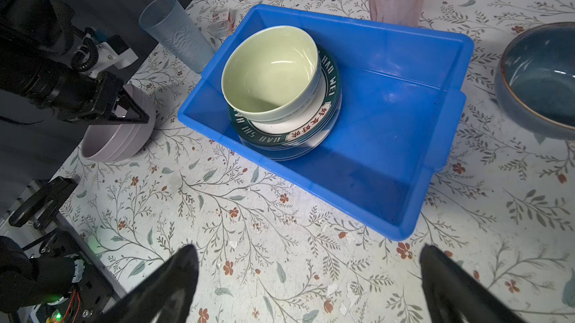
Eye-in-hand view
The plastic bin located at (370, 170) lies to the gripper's right.
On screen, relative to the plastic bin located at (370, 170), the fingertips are lower.
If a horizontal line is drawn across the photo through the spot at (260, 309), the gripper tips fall above it.
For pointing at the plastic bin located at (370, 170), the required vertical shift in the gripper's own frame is down.
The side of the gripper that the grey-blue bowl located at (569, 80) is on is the right.
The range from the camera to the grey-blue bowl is 302 millimeters.
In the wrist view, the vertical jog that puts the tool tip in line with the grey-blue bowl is 6 millimeters up.
